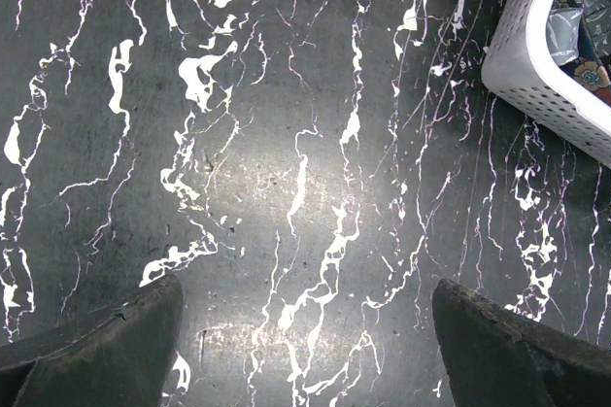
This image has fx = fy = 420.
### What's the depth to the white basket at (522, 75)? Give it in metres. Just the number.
0.306

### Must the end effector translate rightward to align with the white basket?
Yep

